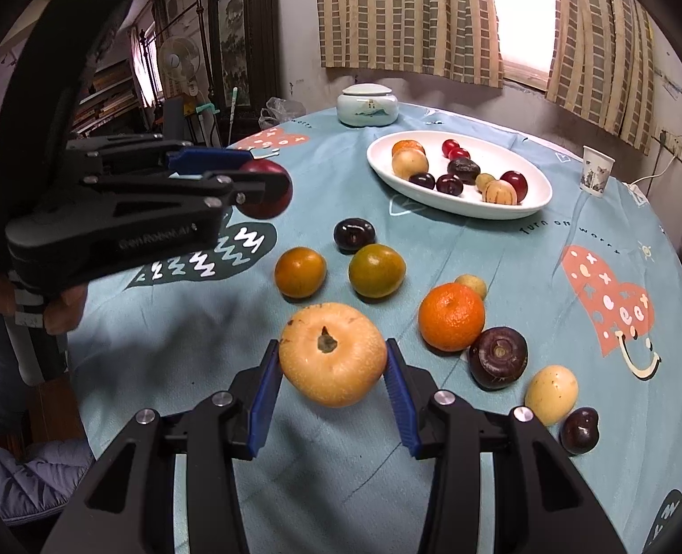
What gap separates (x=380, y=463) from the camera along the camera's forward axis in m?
0.120

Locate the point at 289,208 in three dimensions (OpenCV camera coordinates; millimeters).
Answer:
(-56, -76, 294)

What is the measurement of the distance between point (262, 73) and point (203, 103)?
29.19 inches

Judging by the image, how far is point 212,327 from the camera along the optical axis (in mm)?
184

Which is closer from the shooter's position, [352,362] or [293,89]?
[352,362]

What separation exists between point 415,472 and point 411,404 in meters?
0.080

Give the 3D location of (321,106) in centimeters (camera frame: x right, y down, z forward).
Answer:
(-10.5, -98.1, 135.4)

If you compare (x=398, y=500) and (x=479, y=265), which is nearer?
(x=398, y=500)

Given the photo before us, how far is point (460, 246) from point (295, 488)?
0.751ft

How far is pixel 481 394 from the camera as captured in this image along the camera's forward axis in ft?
0.473

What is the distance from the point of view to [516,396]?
0.138 meters

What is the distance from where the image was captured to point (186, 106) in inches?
71.21

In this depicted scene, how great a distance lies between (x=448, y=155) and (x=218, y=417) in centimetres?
41.1

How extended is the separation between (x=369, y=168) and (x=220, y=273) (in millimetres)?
242

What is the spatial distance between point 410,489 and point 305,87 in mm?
1753

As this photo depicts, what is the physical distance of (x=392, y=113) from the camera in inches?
19.56

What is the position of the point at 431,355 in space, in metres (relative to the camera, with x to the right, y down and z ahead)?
(0.059, 0.051, 0.167)

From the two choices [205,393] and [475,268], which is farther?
[475,268]

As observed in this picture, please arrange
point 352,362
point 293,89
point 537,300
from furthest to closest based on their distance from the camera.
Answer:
point 293,89
point 537,300
point 352,362

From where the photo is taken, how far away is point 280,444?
129 mm

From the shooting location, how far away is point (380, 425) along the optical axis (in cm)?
13.7

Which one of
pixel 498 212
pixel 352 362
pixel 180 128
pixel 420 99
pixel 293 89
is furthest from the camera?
pixel 180 128

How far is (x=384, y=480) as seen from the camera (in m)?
0.113
